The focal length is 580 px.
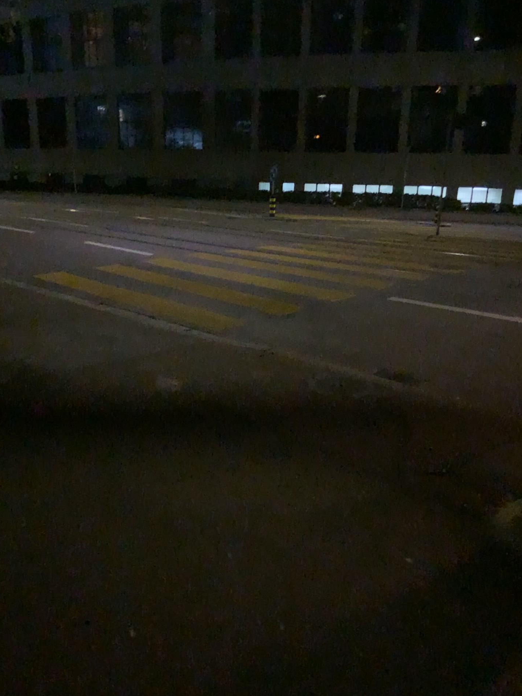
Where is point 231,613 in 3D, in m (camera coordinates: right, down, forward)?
(-0.11, 0.94, 2.07)

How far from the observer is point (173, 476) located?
10.1 ft

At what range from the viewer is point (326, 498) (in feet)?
9.40

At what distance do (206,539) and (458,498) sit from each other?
1.26 meters

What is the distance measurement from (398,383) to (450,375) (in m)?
0.56

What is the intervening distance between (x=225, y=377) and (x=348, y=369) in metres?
1.09

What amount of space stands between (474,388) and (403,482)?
1.86m

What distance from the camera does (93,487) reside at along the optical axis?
2.94m

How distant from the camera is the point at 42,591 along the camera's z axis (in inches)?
85.4

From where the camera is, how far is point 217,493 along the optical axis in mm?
2909

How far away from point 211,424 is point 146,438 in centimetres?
46

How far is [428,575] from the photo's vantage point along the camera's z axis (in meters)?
2.28

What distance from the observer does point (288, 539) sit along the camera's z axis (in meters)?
2.52

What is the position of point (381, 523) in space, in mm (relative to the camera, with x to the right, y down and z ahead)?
(547, 795, 2645)

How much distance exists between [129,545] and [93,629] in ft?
1.60

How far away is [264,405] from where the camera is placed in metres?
4.17

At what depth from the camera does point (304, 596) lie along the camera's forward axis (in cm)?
216

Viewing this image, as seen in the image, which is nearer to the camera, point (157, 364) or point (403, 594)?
point (403, 594)

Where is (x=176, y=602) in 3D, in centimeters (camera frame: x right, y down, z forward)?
(-31, 92, 212)
